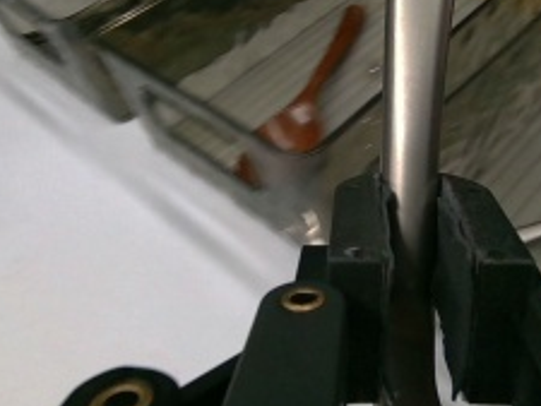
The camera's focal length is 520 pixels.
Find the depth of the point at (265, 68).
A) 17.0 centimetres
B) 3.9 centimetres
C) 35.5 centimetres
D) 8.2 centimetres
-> C) 35.5 centimetres
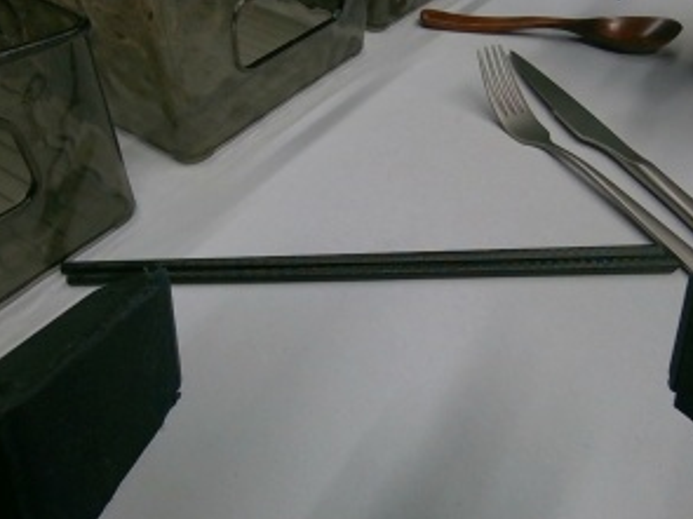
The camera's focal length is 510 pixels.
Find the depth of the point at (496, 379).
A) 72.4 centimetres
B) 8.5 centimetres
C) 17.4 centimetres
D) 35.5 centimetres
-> C) 17.4 centimetres
